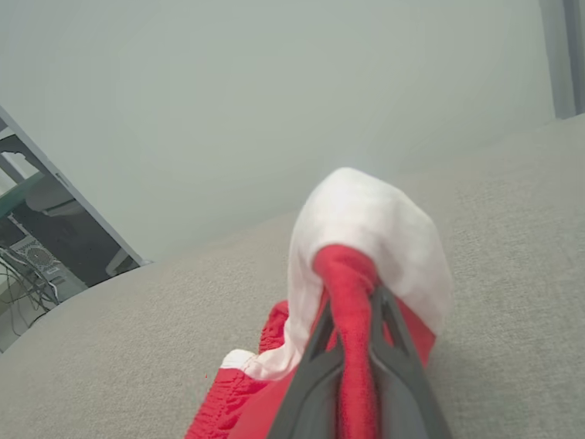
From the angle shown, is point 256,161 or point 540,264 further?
point 256,161

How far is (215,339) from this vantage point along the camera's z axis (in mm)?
304

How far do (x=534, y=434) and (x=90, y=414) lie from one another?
317 mm

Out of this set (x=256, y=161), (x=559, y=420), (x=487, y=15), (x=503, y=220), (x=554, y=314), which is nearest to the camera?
(x=559, y=420)

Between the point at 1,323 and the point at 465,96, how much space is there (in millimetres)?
1608

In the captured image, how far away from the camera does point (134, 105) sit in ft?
2.343

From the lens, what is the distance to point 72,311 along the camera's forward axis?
1.945ft

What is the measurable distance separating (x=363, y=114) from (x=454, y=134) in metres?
0.156

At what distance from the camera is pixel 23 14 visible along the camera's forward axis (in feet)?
2.182

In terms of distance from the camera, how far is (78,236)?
1.260m

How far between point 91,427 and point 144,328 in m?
0.109

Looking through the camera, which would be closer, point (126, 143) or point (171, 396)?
point (171, 396)

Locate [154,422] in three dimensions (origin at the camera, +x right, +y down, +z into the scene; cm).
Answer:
(-9.1, 13.5, 26.2)

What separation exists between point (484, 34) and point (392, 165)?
246 mm

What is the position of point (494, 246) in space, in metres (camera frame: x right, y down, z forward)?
(0.129, 0.017, 0.226)

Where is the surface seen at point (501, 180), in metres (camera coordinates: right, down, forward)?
(0.170, -0.032, 0.288)

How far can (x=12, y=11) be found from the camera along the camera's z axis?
667 millimetres

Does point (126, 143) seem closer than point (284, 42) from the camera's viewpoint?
No

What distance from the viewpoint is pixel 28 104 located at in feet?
2.474

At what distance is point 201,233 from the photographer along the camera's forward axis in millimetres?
840

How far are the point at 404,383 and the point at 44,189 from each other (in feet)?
4.045

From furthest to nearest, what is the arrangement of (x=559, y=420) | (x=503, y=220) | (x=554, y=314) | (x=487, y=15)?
(x=487, y=15), (x=503, y=220), (x=554, y=314), (x=559, y=420)

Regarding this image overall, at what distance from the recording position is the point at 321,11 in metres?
0.569
